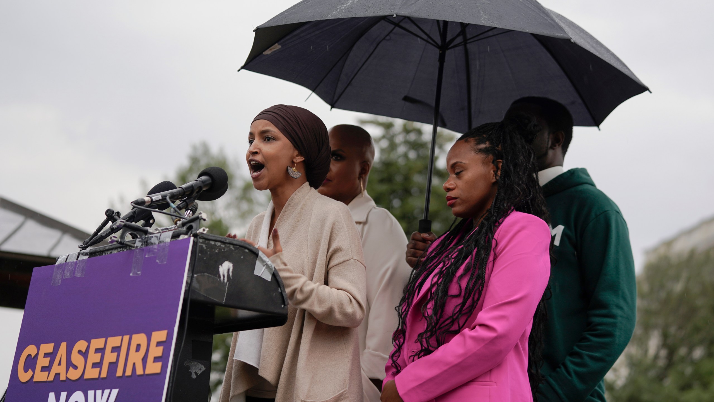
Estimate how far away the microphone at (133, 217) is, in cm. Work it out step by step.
Edges: (79, 247), (176, 187)
Physical span across the view ≈ 41.6 cm
Span in pixels = √((176 − 79)² + (247 − 187)²) = 114 px
Focal length ≈ 670 px
Distance = focal length × physical span / span in pixels = 670 × 41.6 / 114 = 244.5 cm
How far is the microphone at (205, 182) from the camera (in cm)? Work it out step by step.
Edges: (137, 205), (224, 170)
Physical span across the view ≈ 37.8 cm
Span in pixels = √((224 − 137)² + (205 − 170)²) = 94 px
Distance = focal length × physical span / span in pixels = 670 × 37.8 / 94 = 269.4 cm
